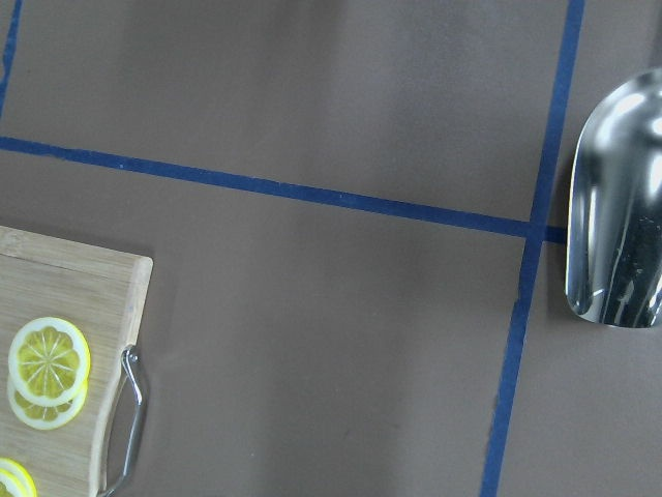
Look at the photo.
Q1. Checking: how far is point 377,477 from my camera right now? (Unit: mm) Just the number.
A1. 309

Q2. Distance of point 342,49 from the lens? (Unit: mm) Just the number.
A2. 328

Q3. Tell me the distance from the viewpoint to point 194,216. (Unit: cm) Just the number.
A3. 33.7

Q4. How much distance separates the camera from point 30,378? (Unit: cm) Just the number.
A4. 32.2

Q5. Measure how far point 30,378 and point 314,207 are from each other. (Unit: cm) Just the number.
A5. 22.4

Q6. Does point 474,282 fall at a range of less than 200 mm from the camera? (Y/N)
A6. N

